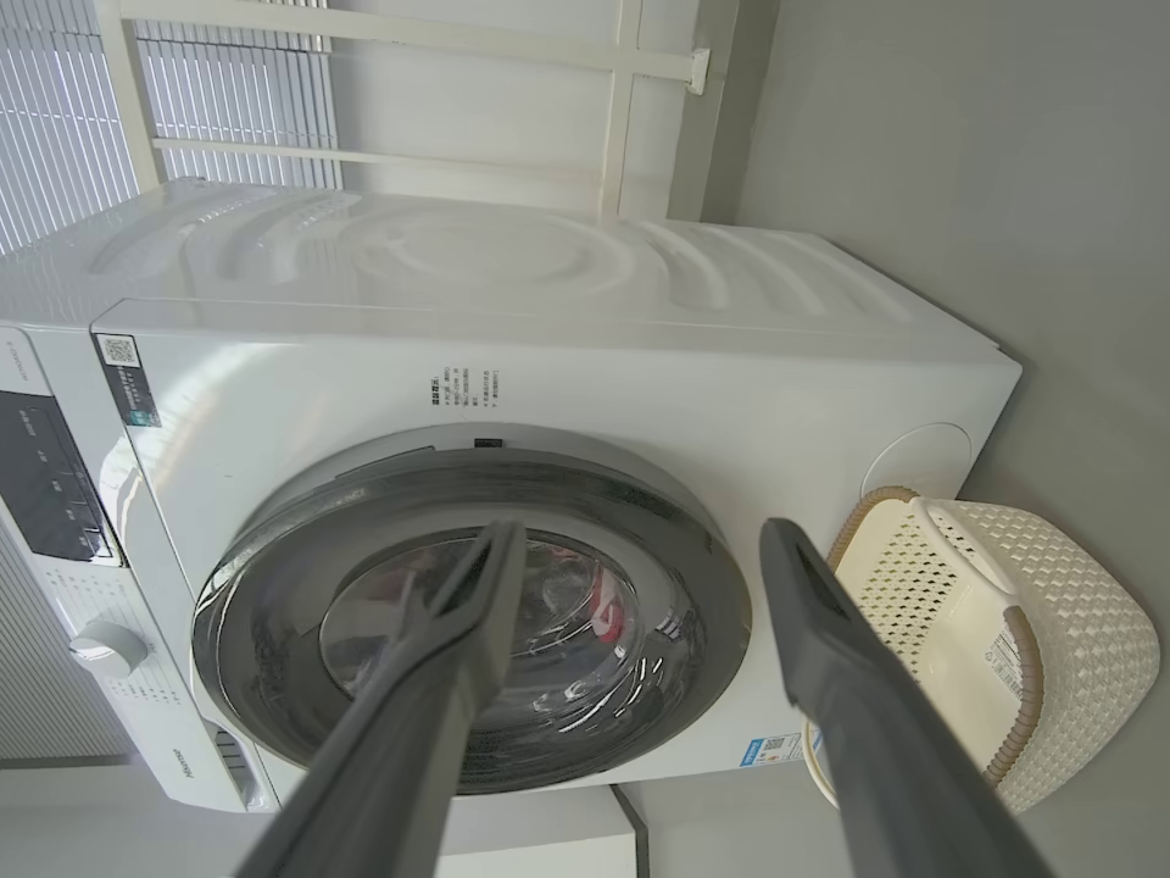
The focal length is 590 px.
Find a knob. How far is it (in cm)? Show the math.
Pixel: (107, 648)
Edge pixels: (85, 624), (132, 671)
Span in the image = sqrt((132 - 85)^2 + (671 - 624)^2) = 66 px
True span ≈ 5.7 cm
Distance = focal length * true span / span in the image = 590 * 5.7 / 66 = 51.0 cm
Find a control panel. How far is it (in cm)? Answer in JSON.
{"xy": [29, 476], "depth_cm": 42.3}
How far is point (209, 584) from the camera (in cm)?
44.5
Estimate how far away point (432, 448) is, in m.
0.436
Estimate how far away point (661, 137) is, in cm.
133.5
